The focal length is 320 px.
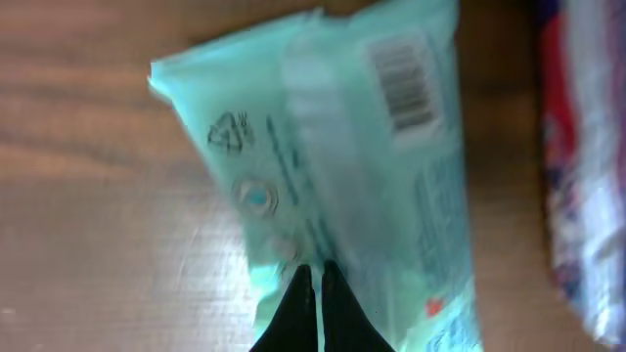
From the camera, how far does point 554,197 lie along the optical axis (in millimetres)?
101

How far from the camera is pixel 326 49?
3.85 inches

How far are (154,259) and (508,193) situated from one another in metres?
0.130

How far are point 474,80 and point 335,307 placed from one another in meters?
0.084

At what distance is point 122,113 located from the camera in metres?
0.107

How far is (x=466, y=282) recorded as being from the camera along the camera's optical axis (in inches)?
4.55

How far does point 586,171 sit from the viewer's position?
0.086 metres

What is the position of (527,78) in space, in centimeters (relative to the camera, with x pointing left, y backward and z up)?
(-7.1, -10.2, 3.1)

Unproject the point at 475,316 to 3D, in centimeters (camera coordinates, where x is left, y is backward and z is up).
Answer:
(-6.3, -11.9, -5.4)

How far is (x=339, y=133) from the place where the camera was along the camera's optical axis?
4.09 inches

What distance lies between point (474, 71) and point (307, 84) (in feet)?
0.178

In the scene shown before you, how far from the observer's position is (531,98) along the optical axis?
103 millimetres

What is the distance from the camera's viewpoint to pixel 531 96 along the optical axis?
0.103 m

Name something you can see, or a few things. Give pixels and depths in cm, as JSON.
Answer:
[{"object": "teal packet", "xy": [372, 147], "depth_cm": 10.5}]
